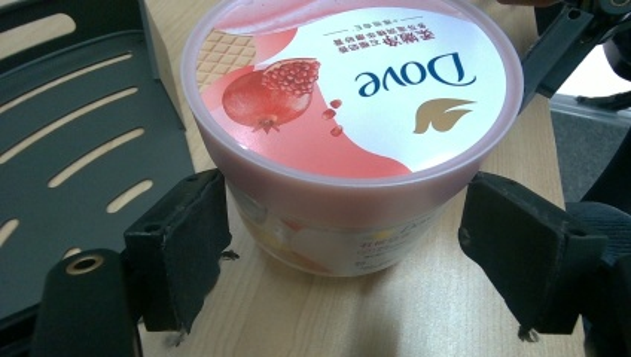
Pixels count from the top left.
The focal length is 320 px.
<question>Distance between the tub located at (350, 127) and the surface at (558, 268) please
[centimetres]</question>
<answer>5.0</answer>
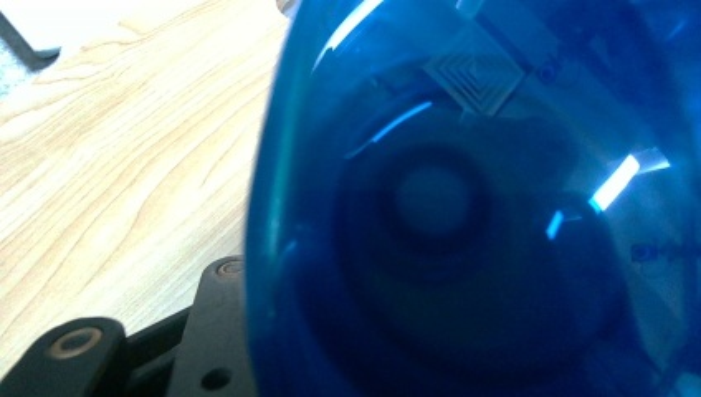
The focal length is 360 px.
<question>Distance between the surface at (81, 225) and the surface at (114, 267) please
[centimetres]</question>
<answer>3.4</answer>
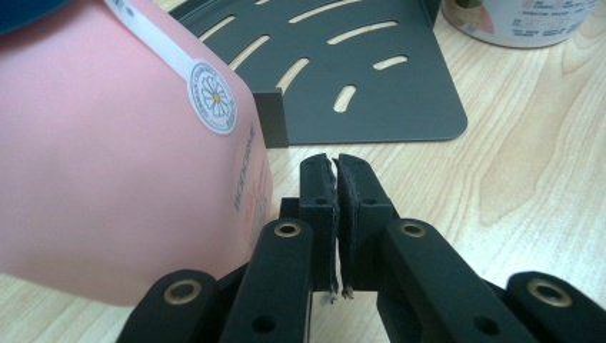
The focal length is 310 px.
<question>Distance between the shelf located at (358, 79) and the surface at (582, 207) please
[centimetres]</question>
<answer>13.3</answer>
